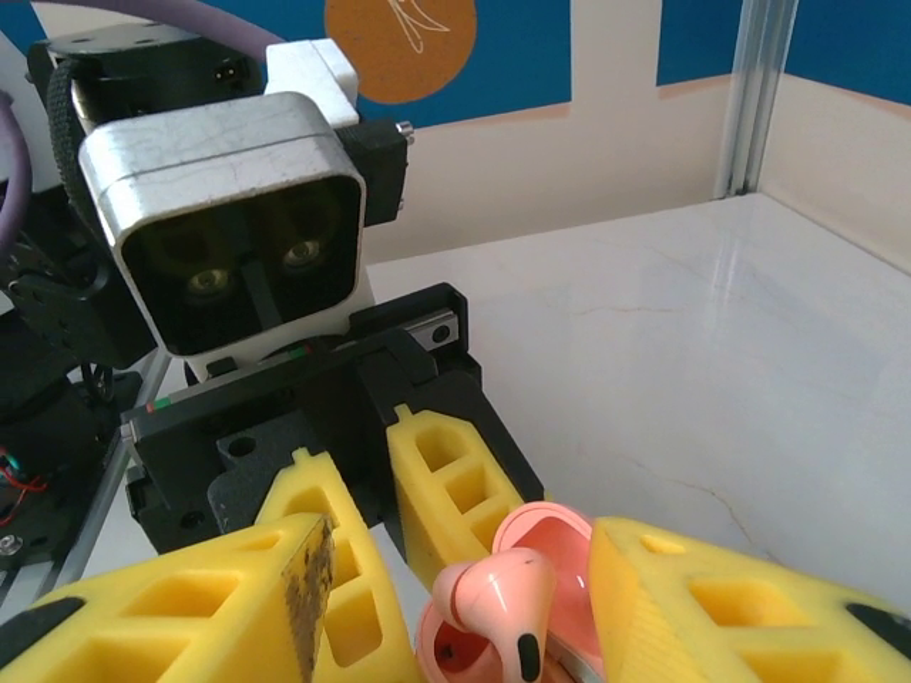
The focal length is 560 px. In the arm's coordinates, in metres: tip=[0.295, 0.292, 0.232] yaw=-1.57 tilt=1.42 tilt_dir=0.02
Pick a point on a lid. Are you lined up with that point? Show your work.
Lid: at (548, 541)
Where the gripper would land if lowered straight down: (463, 560)
Error right in the picture ≈ 0.015 m
Error up in the picture ≈ 0.003 m
Picture right, in the arm's axes = (cos(yaw), sin(yaw)) = (cos(-1.57), sin(-1.57)) = (0.001, -1.000)
Picture up, in the arm's axes = (-sin(yaw), cos(yaw)) = (1.000, 0.001)
Move = error right × picture right + error up × picture up = 0.015 × (0.001, -1.000) + 0.003 × (1.000, 0.001) = (0.003, -0.015) m
Goal = tip + move = (0.295, 0.292) + (0.003, -0.015) = (0.298, 0.277) m
Distance to move = √(0.003² + (-0.015)²) = 0.015 m
Lined up (within 0.02 m)? 0.015 < 0.02, so yes
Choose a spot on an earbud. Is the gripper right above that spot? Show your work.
Earbud: at (501, 602)
Where the gripper would land if lowered straight down: (463, 560)
Error right in the picture ≈ 0.006 m
Error up in the picture ≈ -0.008 m
Picture right, in the arm's axes = (cos(yaw), sin(yaw)) = (cos(-1.57), sin(-1.57)) = (0.001, -1.000)
Picture up, in the arm's axes = (-sin(yaw), cos(yaw)) = (1.000, 0.001)
Move = error right × picture right + error up × picture up = 0.006 × (0.001, -1.000) + (-0.008) × (1.000, 0.001) = (-0.008, -0.006) m
Goal = tip + move = (0.295, 0.292) + (-0.008, -0.006) = (0.287, 0.286) m
Distance to move = √((-0.008)² + (-0.006)²) = 0.010 m
Lined up (within 0.02 m)? 0.010 < 0.02, so yes
